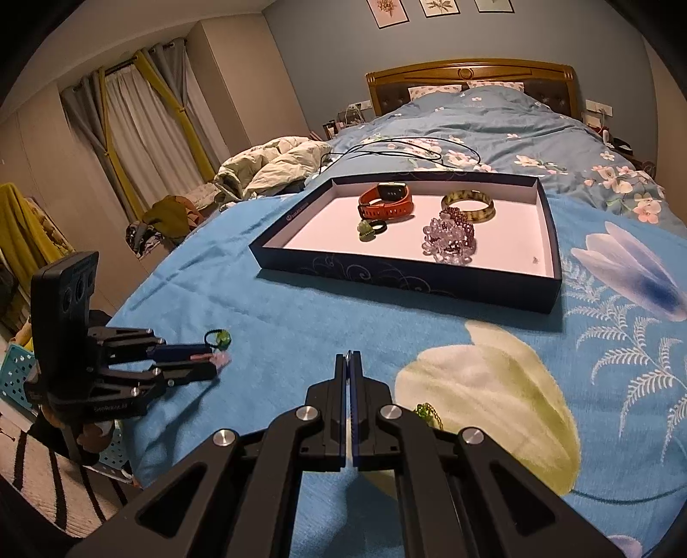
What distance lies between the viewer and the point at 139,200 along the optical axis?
68.88 inches

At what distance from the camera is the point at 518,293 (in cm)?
14.9

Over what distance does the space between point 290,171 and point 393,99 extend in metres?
1.702

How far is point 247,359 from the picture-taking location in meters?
0.200

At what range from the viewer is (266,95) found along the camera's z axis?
6.669 ft

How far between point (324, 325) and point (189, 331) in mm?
163

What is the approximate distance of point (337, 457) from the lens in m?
0.065

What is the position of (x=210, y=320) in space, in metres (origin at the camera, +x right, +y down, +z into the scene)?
(-0.144, 0.024, 0.255)

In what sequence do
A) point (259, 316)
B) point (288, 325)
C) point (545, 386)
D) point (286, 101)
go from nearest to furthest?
point (545, 386), point (288, 325), point (259, 316), point (286, 101)

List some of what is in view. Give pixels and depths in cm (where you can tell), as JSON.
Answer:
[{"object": "black ring", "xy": [371, 229]}, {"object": "dark blue box lid", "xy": [408, 283], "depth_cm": 19.7}]

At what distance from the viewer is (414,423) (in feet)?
0.236

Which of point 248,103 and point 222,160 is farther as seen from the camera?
point 222,160

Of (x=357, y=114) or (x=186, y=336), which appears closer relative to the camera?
(x=186, y=336)

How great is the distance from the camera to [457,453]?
0.063 m

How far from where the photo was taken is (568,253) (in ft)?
0.566

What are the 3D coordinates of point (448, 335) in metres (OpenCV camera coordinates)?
(0.068, 0.025, 0.163)

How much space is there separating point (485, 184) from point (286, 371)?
29.5cm

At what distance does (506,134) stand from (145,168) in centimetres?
273.9
